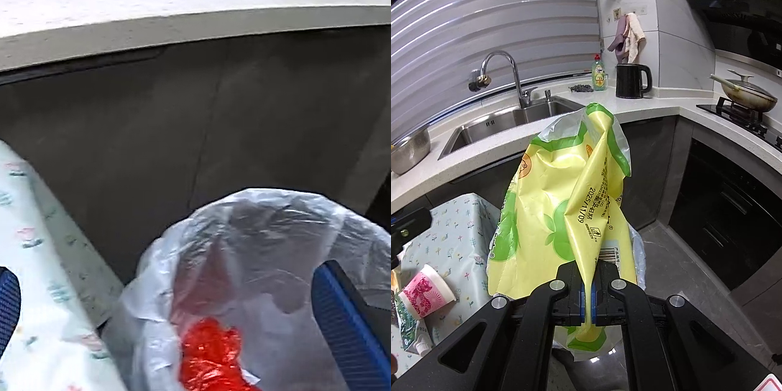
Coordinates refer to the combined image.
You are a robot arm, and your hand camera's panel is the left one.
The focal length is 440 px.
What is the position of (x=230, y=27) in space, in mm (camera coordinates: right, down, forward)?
(46, -208, 525)

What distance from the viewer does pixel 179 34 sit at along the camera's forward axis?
49.2 cm

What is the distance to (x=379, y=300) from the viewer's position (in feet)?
1.260

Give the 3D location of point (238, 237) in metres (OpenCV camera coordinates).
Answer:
(0.037, 0.036, 0.378)

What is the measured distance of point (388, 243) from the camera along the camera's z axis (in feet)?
1.177

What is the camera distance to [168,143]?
0.640m

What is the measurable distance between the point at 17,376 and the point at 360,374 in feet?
0.704

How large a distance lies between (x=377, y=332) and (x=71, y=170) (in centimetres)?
52.9

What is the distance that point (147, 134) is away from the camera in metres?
0.603

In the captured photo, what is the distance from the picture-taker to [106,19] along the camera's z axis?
1.413 ft

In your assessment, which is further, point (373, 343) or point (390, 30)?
point (390, 30)

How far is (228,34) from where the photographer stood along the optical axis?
1.742 ft

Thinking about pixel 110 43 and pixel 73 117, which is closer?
pixel 110 43

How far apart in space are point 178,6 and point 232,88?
0.573 ft

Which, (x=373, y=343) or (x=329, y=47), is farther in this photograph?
(x=329, y=47)

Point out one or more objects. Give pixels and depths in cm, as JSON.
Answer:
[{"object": "bin", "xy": [276, 256], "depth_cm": 41.6}]

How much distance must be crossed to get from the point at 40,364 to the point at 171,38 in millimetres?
382

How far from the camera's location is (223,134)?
69.4 cm
